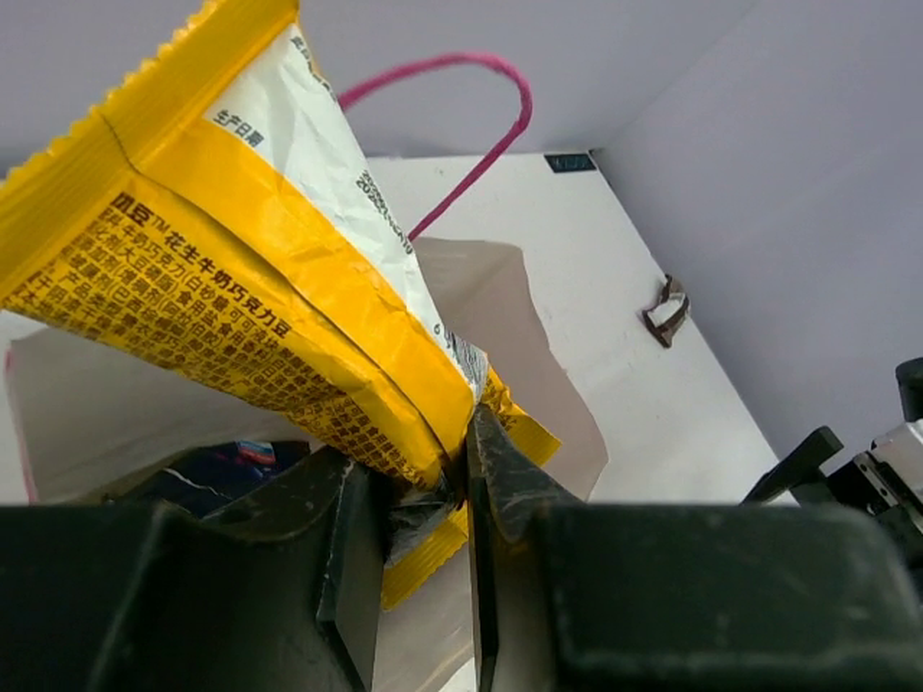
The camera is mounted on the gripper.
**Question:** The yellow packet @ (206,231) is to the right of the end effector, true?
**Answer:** No

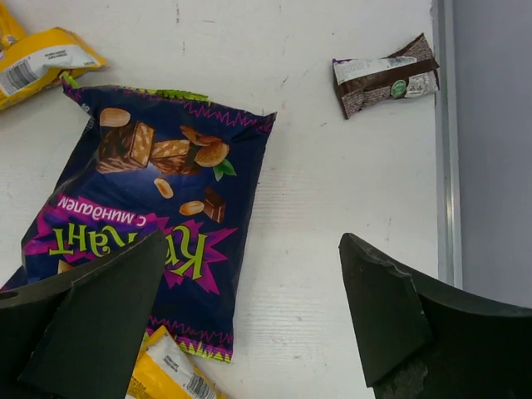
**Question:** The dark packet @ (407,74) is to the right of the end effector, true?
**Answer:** Yes

